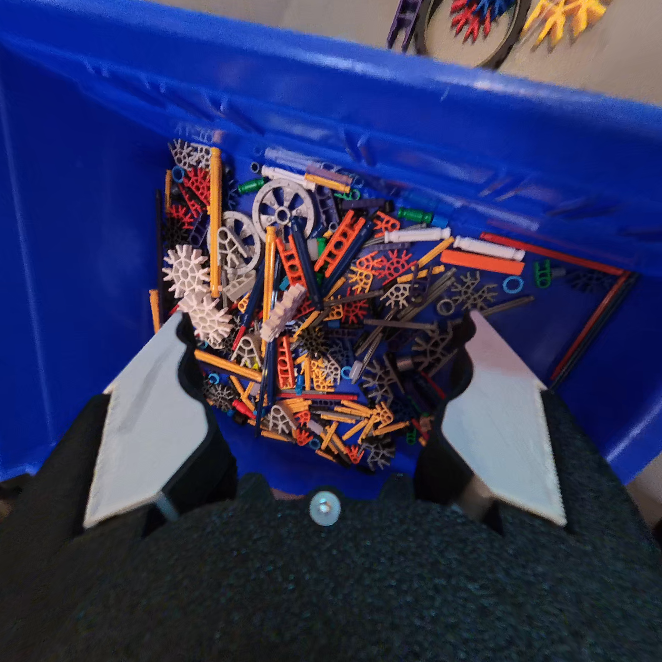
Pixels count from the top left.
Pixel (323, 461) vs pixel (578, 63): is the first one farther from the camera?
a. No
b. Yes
b
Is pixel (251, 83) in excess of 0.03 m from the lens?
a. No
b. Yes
b
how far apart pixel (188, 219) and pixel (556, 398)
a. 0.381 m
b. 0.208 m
b
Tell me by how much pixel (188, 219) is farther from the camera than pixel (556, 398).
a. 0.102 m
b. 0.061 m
a
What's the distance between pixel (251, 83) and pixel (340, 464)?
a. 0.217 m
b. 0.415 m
a
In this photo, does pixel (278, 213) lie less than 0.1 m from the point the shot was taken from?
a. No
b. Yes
a
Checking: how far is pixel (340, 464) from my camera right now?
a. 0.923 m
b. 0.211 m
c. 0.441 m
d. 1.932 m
b
